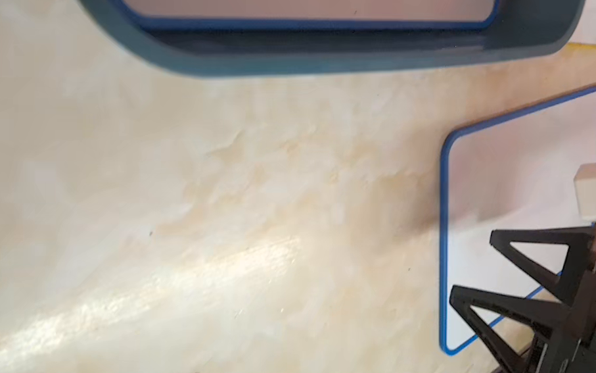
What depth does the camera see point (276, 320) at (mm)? It's roughly 306 mm from the lens.
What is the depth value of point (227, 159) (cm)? Maybe 25.7 cm.
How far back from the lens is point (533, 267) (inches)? 14.3 in from the camera.
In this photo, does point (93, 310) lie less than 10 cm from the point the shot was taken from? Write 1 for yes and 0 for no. 0
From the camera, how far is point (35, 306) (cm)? It's about 22.4 cm away.
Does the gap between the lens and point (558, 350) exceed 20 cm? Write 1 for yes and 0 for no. 1
